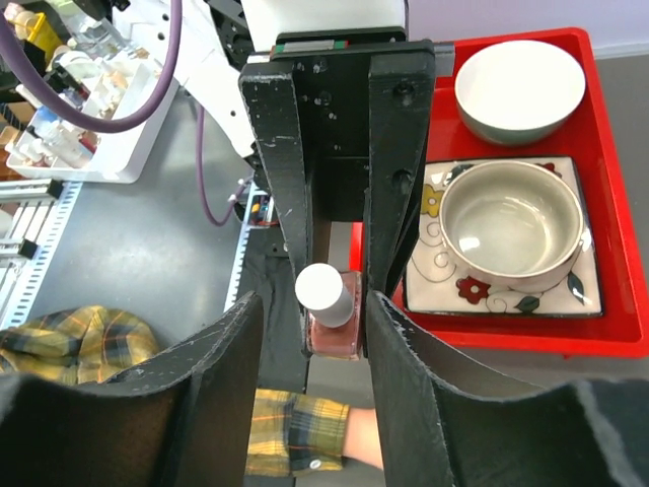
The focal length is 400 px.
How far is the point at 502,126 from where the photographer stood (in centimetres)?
49.2

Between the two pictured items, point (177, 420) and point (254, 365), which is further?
point (254, 365)

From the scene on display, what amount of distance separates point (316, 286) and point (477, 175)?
0.39 meters

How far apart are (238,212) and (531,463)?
0.60 metres

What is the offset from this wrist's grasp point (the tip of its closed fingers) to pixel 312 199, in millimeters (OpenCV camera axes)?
(-1, -40, 17)

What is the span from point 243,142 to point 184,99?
0.39 meters

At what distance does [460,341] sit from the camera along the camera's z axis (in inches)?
15.44

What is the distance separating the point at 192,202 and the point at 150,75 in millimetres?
313

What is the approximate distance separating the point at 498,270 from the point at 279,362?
0.944 feet

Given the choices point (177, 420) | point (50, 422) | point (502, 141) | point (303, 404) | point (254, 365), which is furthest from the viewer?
point (502, 141)

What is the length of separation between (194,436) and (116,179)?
0.71m

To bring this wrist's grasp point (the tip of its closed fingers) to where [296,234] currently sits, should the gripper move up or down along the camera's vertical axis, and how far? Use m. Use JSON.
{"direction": "up", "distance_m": 0.025}

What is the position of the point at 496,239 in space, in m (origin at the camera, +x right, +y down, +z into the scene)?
(0.206, -0.008, 0.474)

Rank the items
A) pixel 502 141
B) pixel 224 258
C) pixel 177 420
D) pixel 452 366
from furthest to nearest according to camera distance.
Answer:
pixel 224 258
pixel 502 141
pixel 452 366
pixel 177 420

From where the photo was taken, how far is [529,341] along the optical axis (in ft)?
1.24

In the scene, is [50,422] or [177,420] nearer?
[50,422]

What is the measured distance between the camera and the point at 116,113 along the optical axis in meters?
0.73

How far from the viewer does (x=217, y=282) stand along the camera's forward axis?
1.881 ft

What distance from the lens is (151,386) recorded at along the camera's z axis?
6.7 centimetres

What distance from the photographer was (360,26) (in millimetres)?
148

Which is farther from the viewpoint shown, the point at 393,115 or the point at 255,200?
the point at 255,200

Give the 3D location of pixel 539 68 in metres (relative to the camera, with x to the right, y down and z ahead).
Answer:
(0.283, -0.234, 0.515)

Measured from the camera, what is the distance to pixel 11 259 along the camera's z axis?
2.190ft

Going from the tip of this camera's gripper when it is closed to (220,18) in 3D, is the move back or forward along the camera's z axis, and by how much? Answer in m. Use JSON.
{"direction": "forward", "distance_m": 0.123}

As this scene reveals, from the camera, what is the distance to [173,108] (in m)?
0.76

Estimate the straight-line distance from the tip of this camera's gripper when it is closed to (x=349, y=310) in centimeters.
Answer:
1.4

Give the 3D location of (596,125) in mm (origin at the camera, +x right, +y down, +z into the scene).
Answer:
(319, -142, 460)
